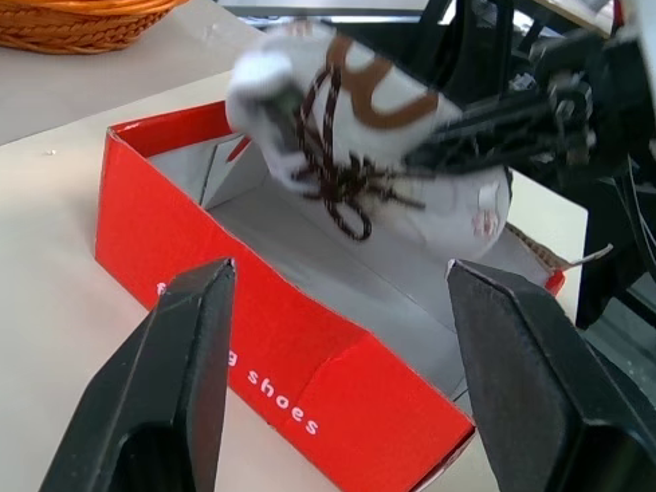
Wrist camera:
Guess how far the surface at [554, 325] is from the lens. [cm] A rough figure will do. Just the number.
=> 7
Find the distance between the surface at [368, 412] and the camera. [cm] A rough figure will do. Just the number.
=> 20
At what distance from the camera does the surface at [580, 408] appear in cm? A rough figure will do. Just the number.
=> 6
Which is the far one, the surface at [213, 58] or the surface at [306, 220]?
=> surface at [213, 58]
